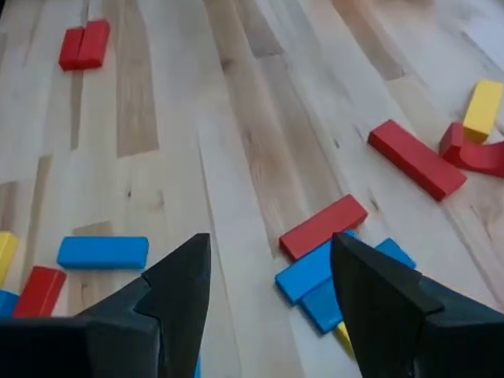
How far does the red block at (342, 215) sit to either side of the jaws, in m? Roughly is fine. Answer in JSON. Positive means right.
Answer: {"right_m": 0.08}
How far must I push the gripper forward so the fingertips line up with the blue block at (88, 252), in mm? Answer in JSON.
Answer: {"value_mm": 158}
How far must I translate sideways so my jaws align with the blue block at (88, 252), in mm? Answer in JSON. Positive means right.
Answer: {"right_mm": -137}
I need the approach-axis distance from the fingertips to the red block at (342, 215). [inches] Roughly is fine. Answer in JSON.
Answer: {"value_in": 7}
